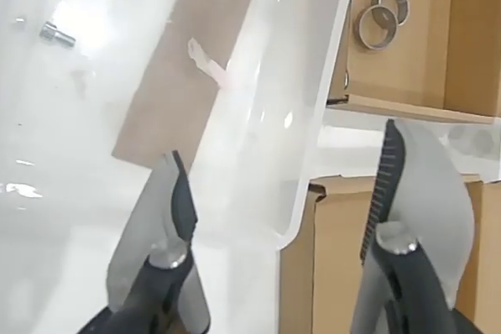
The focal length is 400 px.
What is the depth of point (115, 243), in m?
0.31
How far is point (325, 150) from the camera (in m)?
0.41
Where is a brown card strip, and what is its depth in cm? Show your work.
Pixel: (210, 3)
Edges: (161, 35), (228, 61)
Size in the image = √((228 - 161)² + (61 - 35)²) = 72 px
Real size ≈ 6.0 cm
Depth = focal length × real size / size in the image = 400 × 6.0 / 72 = 33.3 cm
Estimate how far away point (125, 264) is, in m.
0.09
